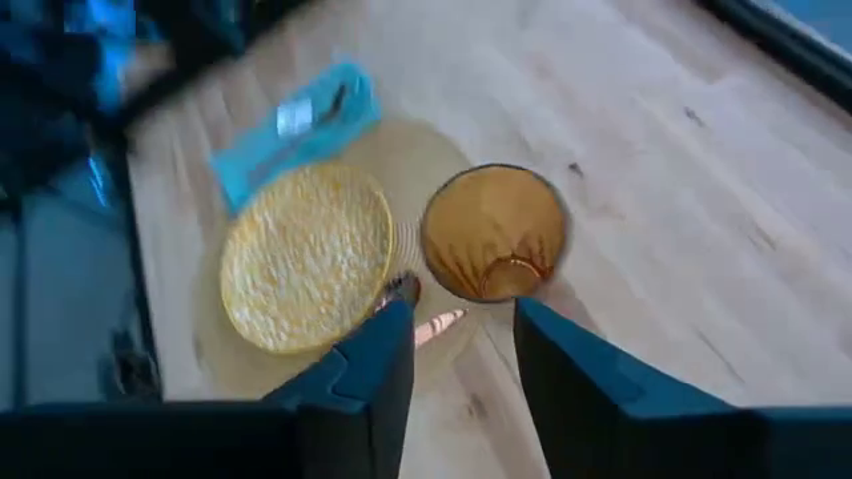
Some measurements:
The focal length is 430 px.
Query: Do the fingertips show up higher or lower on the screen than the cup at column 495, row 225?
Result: The fingertips are lower in the picture.
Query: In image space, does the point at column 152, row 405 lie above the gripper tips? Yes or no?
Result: No.
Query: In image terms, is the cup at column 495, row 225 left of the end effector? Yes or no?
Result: no
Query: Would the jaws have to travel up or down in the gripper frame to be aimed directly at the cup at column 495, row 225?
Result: Move the gripper down.
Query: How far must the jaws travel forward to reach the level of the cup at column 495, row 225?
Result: 8.6 inches along the approach axis.
